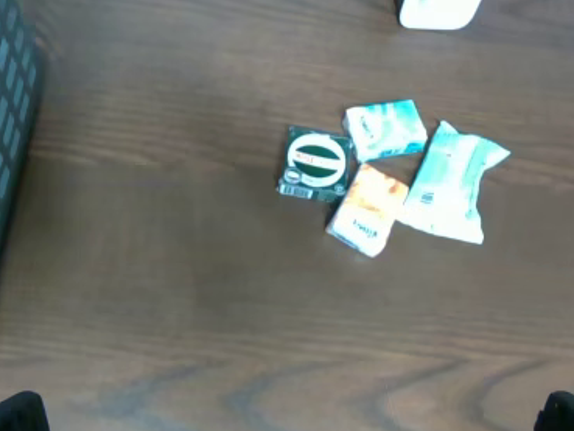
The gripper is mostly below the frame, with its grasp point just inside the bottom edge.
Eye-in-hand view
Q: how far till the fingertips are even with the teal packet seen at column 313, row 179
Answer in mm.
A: 381 mm
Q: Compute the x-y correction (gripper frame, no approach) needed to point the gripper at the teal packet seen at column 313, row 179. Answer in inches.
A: Right: 0.9 in, then down: 3.3 in
